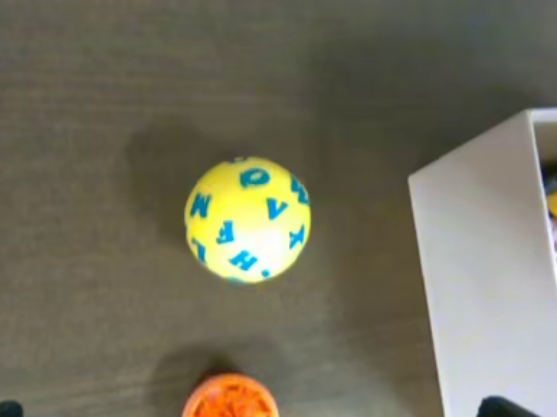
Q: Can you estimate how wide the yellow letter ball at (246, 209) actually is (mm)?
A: 62 millimeters wide.
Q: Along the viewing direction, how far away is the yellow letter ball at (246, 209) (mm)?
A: Roughly 221 millimeters from the viewpoint.
